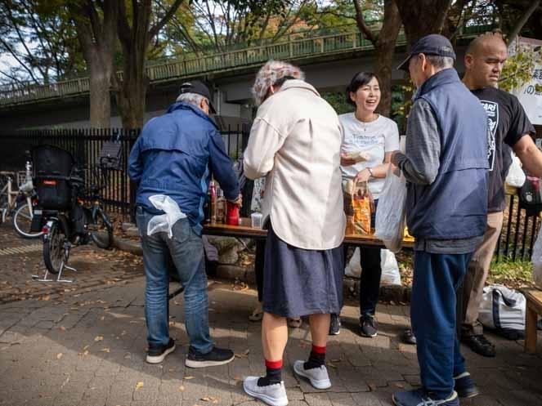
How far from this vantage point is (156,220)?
118 inches

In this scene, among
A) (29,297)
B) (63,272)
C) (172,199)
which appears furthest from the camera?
(63,272)

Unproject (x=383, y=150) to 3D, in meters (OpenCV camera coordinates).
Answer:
(0.89, -0.41, 3.79)

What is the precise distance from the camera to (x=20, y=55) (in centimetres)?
3064

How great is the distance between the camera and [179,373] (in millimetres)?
3139

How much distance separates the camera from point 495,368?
3295 mm

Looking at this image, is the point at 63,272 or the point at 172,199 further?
the point at 63,272

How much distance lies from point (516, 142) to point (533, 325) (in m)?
1.25

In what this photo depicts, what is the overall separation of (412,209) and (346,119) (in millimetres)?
1448

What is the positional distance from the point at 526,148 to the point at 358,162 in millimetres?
1070

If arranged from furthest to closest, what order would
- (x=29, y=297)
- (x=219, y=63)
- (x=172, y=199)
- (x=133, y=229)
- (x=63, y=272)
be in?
(x=219, y=63) > (x=133, y=229) > (x=63, y=272) > (x=29, y=297) > (x=172, y=199)

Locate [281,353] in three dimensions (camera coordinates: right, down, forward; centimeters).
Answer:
(6, 87, 277)

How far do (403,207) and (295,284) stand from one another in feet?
2.51

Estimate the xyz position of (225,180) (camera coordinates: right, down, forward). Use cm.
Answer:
(-31, -16, 325)

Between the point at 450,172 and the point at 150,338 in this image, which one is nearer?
the point at 450,172

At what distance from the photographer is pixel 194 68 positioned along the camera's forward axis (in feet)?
80.4

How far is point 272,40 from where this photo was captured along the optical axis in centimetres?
2503

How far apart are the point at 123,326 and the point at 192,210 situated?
148cm

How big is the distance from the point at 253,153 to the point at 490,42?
1.74 metres

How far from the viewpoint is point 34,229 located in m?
5.58

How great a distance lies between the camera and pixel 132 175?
3.26 meters

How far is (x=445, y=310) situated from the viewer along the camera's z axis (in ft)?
8.42
